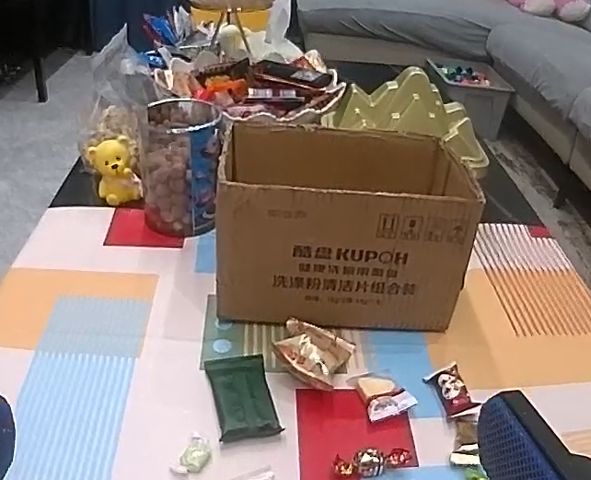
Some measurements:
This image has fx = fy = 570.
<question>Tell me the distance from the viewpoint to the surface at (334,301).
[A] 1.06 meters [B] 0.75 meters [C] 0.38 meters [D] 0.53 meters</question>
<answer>D</answer>
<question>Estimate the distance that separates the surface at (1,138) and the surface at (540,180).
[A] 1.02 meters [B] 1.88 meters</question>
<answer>B</answer>
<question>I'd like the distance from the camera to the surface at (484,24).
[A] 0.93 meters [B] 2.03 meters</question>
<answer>B</answer>
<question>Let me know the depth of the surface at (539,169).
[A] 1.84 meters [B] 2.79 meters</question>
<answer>A</answer>
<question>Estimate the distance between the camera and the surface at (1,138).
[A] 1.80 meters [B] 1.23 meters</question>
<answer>A</answer>
